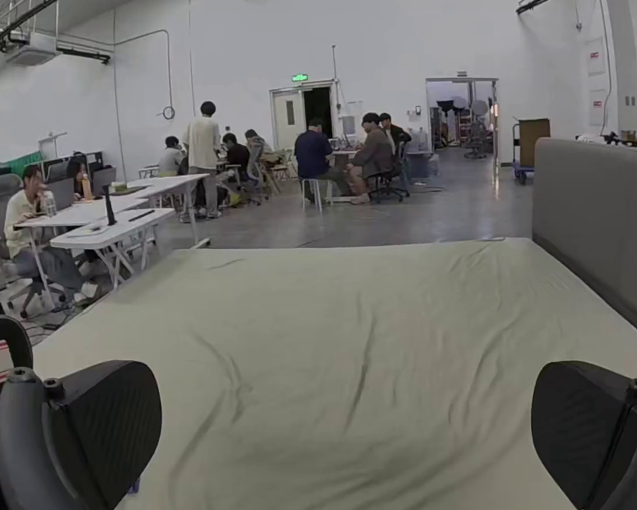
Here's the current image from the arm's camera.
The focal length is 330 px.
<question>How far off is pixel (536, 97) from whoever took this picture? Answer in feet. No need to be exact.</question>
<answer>19 ft.</answer>
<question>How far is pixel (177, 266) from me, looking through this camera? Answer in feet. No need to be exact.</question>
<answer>That's 5 ft.</answer>
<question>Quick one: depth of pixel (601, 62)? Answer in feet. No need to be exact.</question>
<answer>Maybe 15 ft.</answer>
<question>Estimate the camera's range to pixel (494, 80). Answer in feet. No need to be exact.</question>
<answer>Estimated at 20 ft.</answer>
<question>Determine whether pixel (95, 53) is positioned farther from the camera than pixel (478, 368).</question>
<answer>yep</answer>
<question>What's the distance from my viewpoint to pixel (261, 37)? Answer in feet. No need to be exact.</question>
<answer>Maybe 21 ft.</answer>
